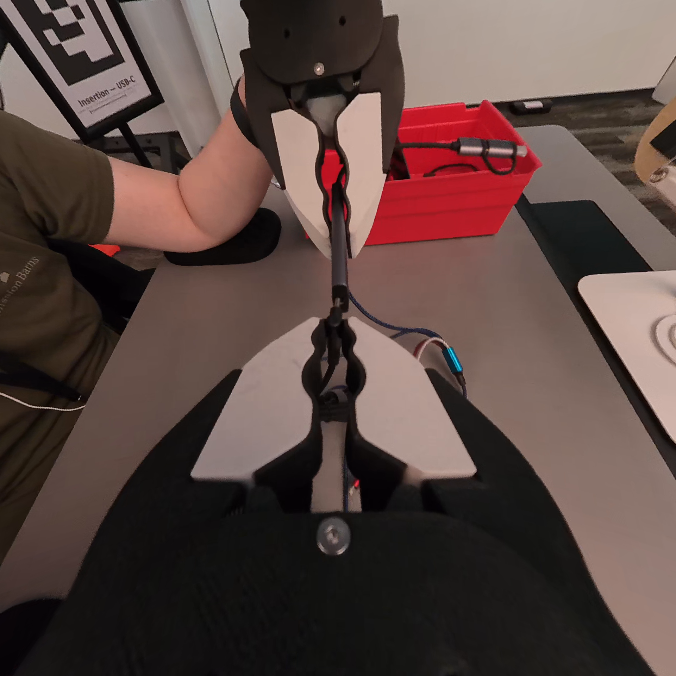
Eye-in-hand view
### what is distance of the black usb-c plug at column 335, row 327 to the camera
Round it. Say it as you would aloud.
Thirteen centimetres.

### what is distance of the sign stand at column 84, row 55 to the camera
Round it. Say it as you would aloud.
Fifty-nine centimetres.

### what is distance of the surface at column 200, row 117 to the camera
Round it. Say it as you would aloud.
Two hundred twenty centimetres.

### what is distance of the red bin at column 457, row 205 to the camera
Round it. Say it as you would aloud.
Thirty-seven centimetres.

